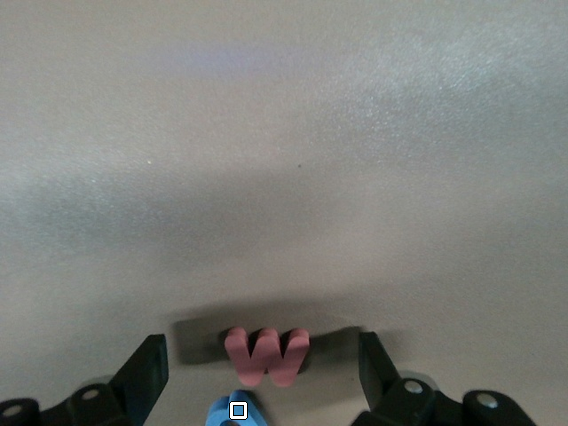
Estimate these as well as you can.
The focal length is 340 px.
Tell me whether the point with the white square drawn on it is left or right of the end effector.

Left.

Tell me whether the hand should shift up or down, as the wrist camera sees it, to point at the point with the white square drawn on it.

Down.

